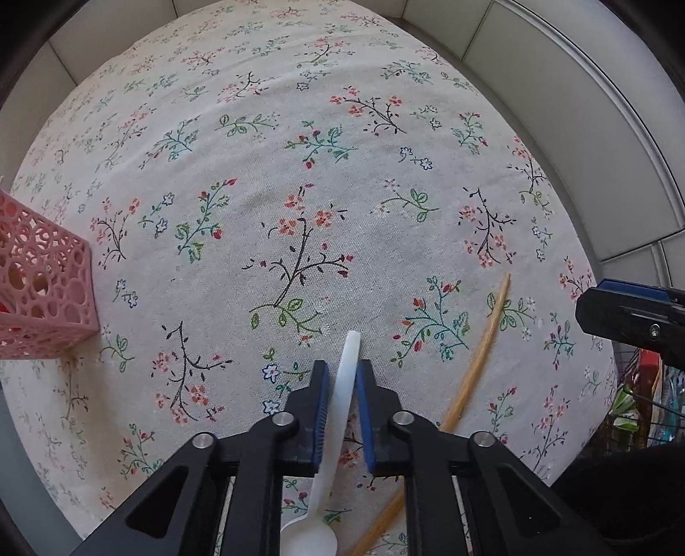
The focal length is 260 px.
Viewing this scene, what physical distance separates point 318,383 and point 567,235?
0.223 meters

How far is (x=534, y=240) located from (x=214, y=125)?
24.7 centimetres

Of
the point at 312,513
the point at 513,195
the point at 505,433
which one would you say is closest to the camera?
the point at 312,513

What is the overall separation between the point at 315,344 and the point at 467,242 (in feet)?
0.353

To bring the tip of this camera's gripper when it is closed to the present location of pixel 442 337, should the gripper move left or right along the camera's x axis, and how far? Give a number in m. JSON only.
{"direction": "right", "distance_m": 0.054}

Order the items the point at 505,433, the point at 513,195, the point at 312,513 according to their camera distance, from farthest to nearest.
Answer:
the point at 513,195, the point at 505,433, the point at 312,513

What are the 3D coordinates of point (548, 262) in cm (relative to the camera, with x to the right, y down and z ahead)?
(15.2, -2.8, 15.2)

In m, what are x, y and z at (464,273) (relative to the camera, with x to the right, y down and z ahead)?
(0.071, -0.016, 0.143)

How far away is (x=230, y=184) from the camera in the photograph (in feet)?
0.448

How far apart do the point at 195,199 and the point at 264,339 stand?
0.095 meters

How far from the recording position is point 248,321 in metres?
0.128

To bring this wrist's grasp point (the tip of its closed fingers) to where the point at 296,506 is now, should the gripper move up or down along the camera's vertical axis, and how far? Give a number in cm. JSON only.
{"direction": "down", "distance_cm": 8.2}

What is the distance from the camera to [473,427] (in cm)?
13.2

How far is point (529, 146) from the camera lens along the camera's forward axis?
0.527 meters

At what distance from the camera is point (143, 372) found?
0.382ft

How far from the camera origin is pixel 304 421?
0.082 m

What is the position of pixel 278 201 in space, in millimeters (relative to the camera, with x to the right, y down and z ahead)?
(-37, -56, 138)

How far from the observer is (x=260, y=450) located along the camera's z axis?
0.208ft

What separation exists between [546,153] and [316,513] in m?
0.858

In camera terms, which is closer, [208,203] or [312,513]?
[312,513]

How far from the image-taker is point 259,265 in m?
0.132

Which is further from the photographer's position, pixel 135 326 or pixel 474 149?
pixel 474 149

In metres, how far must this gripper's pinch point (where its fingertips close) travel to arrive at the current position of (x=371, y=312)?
0.032

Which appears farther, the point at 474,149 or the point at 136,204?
the point at 474,149

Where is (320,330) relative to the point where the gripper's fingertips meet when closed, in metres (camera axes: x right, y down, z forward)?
(-0.011, -0.020, 0.001)

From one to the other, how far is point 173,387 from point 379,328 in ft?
0.385

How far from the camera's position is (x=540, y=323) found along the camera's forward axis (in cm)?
14.5
